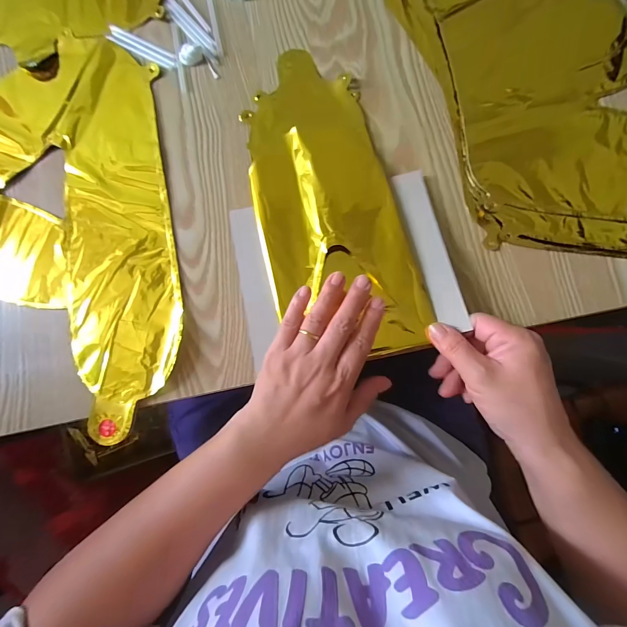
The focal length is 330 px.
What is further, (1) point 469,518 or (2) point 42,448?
(2) point 42,448

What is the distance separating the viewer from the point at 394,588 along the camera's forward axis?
181 mm

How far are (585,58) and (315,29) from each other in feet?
0.937

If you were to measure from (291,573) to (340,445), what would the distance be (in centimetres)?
16.5

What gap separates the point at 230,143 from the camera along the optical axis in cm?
33.7

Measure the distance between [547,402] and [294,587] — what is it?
20.2 centimetres

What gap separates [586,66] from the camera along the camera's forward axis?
0.340 m

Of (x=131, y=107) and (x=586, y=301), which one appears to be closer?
(x=586, y=301)

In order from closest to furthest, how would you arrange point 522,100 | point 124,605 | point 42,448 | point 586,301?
point 124,605, point 586,301, point 522,100, point 42,448

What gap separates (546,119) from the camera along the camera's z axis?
33.0 centimetres

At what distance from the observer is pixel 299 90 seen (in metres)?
0.343

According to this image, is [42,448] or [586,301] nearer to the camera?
[586,301]

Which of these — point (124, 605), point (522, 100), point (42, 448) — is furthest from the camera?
point (42, 448)

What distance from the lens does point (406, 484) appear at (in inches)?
11.61

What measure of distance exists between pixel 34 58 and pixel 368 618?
57.6cm

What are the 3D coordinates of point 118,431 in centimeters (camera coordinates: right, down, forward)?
(-17.3, 10.5, 29.0)

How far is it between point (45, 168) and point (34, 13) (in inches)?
7.51

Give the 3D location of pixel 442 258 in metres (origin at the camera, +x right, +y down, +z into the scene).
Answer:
(0.117, -0.050, 0.297)

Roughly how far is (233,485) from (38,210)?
33.1 cm

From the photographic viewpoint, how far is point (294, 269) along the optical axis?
0.306 m

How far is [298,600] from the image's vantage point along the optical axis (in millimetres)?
171

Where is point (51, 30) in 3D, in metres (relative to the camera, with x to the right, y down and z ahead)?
(-0.291, -0.315, 0.362)

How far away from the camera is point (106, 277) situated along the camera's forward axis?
0.319m
